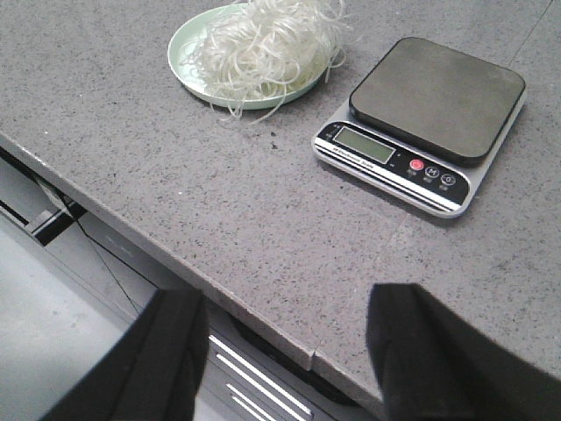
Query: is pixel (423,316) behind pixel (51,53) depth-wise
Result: No.
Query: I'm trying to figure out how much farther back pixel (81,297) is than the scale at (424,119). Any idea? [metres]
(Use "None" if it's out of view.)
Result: 0.870
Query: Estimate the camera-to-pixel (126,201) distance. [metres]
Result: 0.385
